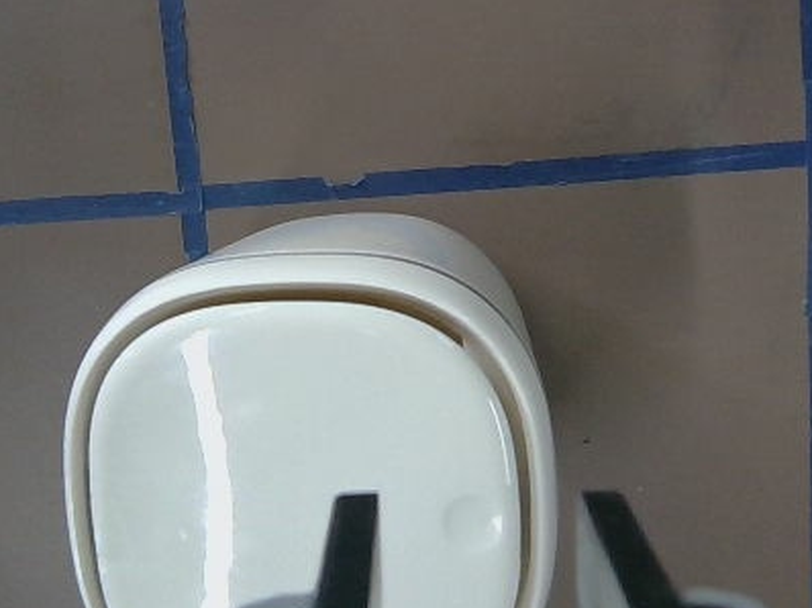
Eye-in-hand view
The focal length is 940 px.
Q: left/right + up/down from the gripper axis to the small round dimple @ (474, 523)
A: 0.2 in right, 1.1 in down
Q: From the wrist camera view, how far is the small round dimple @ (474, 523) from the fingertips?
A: about 3.3 in
